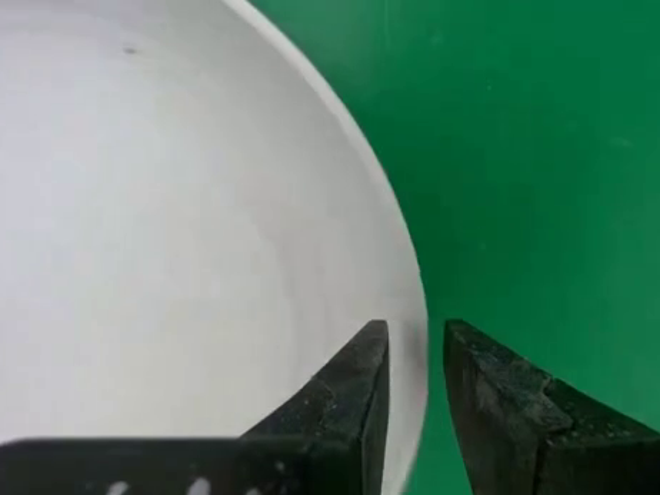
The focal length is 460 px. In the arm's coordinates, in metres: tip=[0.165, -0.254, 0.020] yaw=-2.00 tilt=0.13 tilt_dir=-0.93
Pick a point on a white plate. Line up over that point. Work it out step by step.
White plate: at (163, 249)
Where the gripper would land: (408, 315)
Offset right in the picture ≈ -0.071 m
Offset up in the picture ≈ 0.017 m
Picture right, in the arm's axes = (cos(yaw), sin(yaw)) = (cos(-2.00), sin(-2.00)) = (-0.416, -0.909)
Picture up, in the arm's axes = (-sin(yaw), cos(yaw)) = (0.909, -0.416)
Move = offset right × picture right + offset up × picture up = -0.071 × (-0.416, -0.909) + 0.017 × (0.909, -0.416) = (0.045, 0.057) m
New position = tip + move = (0.165, -0.254) + (0.045, 0.057) = (0.210, -0.197) m
Length of the move = √(0.045² + 0.057²) = 0.073 m
Already lined up (within 0.02 m)? 0.073 ≥ 0.02, so no
